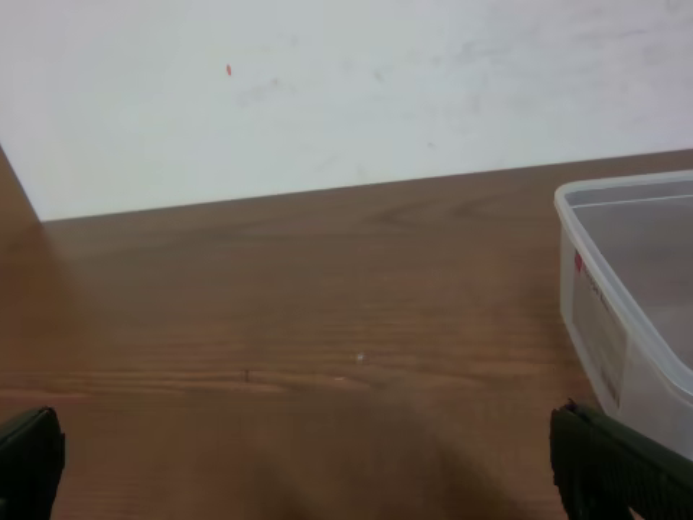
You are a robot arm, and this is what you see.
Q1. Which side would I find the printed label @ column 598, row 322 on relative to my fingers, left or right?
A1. Hmm, right.

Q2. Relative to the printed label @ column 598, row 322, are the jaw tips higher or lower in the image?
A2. The jaw tips are lower in the image.

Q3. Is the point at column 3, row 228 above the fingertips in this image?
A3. Yes.

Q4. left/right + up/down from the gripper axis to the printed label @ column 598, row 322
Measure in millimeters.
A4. Move the gripper 141 millimeters to the right and 62 millimeters down.

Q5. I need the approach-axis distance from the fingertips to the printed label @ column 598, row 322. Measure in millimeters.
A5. Roughly 131 millimeters ahead of the tips.

